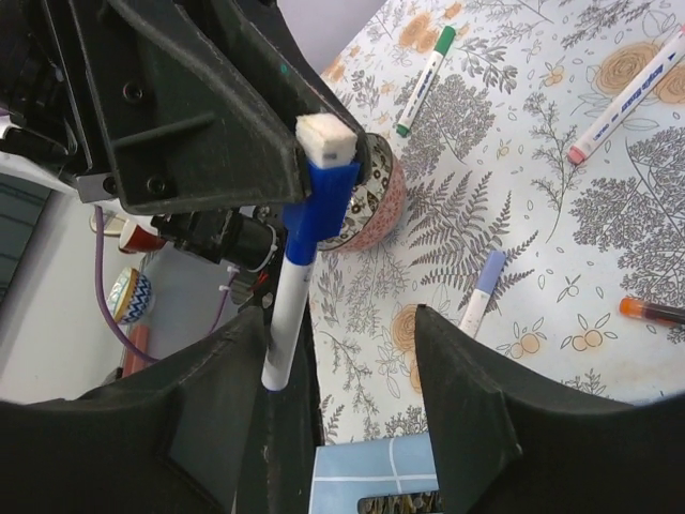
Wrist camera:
The spot at pixel x=126, y=459 — depth? [cm] -> 5.6 cm
Could you tell me how far apart the spot at pixel x=126, y=459 and the spot at pixel x=230, y=414 really are? [cm] -> 4.9 cm
By what amount is the spot at pixel x=537, y=241 deeper than the spot at pixel x=230, y=414? [cm] -> 18.1 cm
Camera-to-spot at pixel x=240, y=420 range? [cm] -> 11.4 cm
From where the camera is, is the spot at pixel x=470, y=297 the more distant one compared to the spot at pixel x=138, y=464? Reply YES or NO. -> YES
